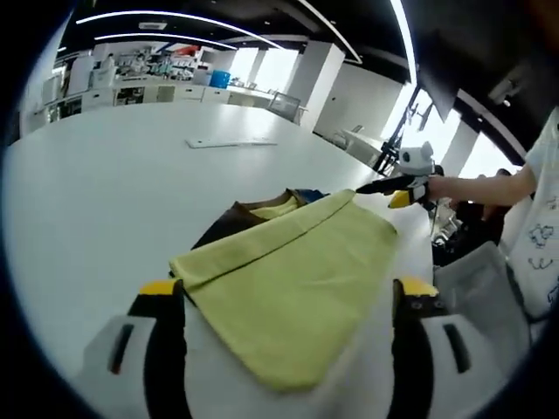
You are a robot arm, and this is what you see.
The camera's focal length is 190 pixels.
Can you tell how far the garment located at 297,279 is from the camera?
Answer:
Roughly 19.5 cm.
Check whether the distance from the camera to the spot at pixel 356,90 exceeds 700 cm.
Answer:
no
which is deeper the spot at pixel 310,133 or the spot at pixel 370,169
Answer:
The spot at pixel 310,133.
Taking depth into account, what's the distance between the spot at pixel 370,169 and the spot at pixel 291,165?
Answer:
That's roughly 50.3 cm.
